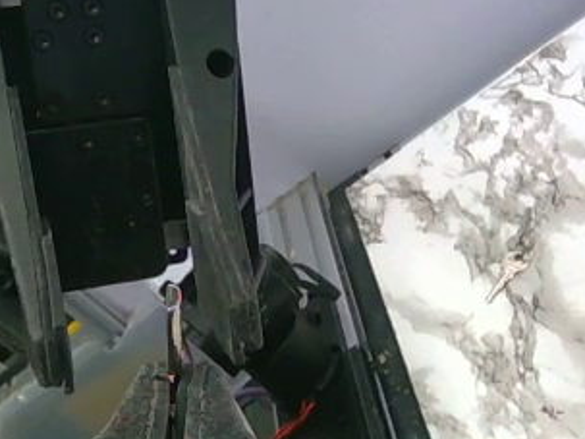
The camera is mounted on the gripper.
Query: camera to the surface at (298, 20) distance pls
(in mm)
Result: 757 mm
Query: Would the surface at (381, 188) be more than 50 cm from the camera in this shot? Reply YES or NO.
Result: YES
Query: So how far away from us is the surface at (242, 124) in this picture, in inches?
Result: 7.9 in
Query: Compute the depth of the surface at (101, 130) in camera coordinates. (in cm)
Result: 21.4 cm
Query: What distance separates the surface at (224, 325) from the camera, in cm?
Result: 17.1 cm
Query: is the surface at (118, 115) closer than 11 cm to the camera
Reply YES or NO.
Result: NO
